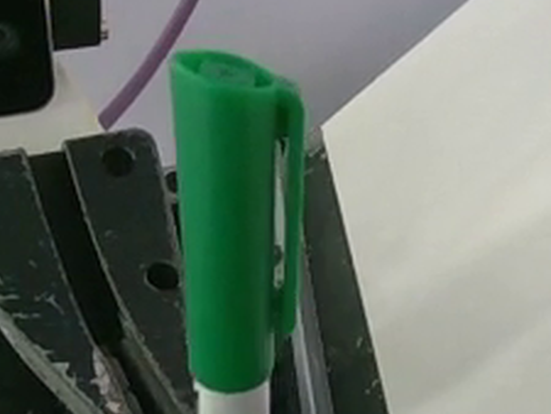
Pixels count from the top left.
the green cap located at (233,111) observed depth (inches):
4.0
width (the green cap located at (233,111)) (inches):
0.5
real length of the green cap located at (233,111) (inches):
1.6
